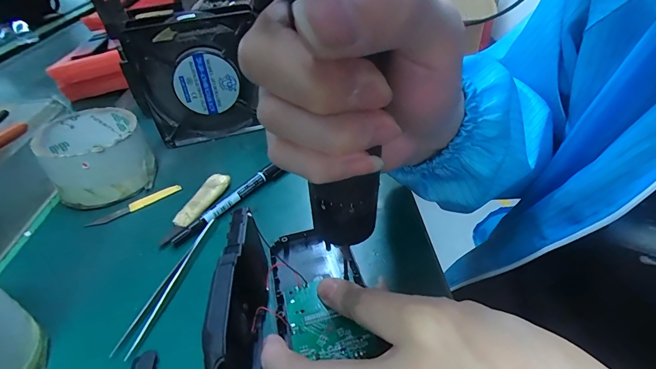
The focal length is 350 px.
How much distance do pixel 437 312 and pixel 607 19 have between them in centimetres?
22.3

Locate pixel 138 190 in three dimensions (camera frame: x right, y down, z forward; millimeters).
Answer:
(-170, 5, 314)

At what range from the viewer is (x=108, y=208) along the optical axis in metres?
0.301

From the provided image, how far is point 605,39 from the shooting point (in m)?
0.226

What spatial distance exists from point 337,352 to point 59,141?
12.14 inches

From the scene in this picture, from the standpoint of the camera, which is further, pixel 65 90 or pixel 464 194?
pixel 65 90

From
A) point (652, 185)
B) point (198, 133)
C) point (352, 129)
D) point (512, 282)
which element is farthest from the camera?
point (198, 133)

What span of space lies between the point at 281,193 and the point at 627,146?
0.247 meters

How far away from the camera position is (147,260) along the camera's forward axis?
0.256 m

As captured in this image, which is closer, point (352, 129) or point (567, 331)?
point (352, 129)

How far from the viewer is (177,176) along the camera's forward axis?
1.084 feet

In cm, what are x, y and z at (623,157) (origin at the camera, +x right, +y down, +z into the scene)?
(17.4, -1.6, 20.7)

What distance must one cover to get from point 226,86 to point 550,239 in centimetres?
31.2

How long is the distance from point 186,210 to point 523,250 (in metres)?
0.273

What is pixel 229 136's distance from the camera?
1.251 feet

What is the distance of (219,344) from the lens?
13.9 centimetres

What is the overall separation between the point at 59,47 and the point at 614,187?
1.003 metres

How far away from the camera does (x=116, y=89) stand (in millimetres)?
514

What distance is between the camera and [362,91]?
12.0 centimetres

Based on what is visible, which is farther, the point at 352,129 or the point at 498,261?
the point at 498,261

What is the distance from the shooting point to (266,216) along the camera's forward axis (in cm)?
31.0

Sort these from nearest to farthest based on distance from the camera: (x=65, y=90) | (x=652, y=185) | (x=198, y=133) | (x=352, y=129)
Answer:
(x=352, y=129), (x=652, y=185), (x=198, y=133), (x=65, y=90)

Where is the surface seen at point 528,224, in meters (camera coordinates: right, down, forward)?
(0.161, 0.032, 0.283)
